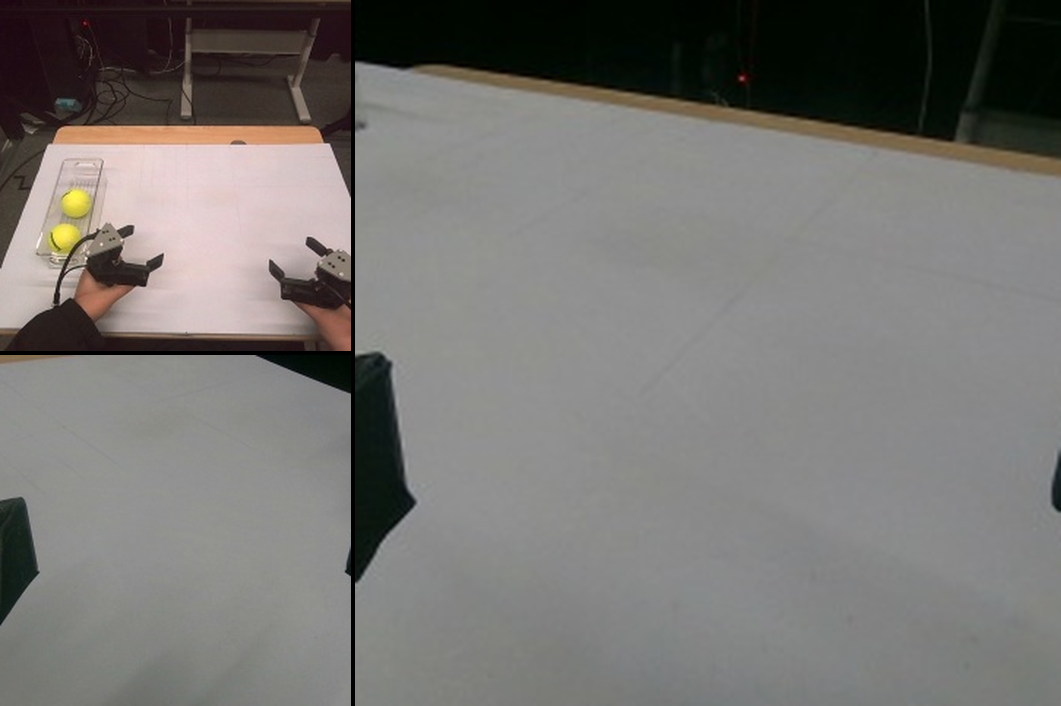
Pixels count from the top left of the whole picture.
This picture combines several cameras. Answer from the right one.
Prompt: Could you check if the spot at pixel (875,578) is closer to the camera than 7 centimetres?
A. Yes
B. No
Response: B

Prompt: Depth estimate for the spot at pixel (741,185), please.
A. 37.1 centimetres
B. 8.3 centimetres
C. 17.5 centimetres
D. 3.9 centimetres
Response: A

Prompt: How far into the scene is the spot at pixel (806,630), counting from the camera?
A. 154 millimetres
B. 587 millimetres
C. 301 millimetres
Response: A

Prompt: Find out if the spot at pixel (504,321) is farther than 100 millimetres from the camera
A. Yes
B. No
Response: A

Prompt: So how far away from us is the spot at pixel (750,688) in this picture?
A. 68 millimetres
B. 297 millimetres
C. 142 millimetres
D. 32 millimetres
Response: C

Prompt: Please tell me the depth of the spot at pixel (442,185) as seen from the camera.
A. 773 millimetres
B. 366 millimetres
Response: B

